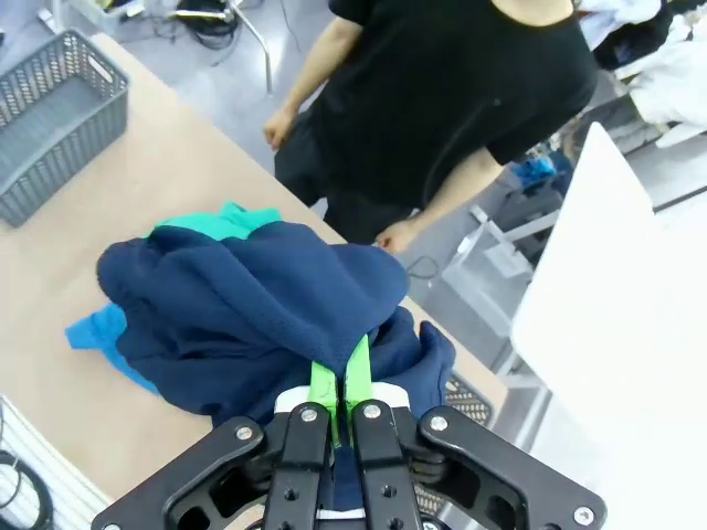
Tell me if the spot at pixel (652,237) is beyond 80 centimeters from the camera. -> Yes.
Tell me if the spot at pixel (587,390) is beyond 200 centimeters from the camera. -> No.
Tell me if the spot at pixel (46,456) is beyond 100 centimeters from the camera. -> No.
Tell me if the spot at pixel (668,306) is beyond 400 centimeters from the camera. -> No.
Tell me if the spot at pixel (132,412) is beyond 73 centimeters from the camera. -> No.
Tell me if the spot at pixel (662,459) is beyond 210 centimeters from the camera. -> No.
